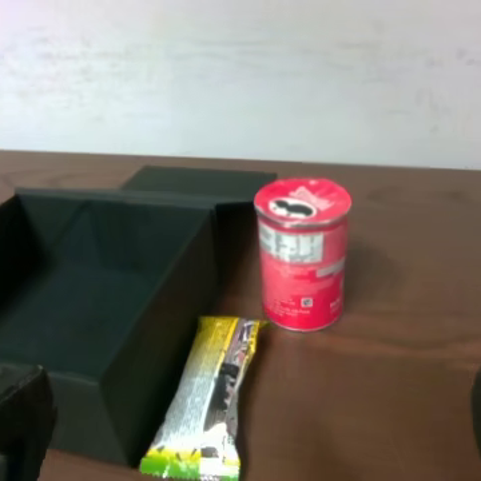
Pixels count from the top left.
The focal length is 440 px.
On the image's horizontal axis, does the long yellow packet fall left or right of the container seen at (302, 206)?
Left

Down or up: in the picture, where is the long yellow packet compared with the container seen at (302, 206)?
Down

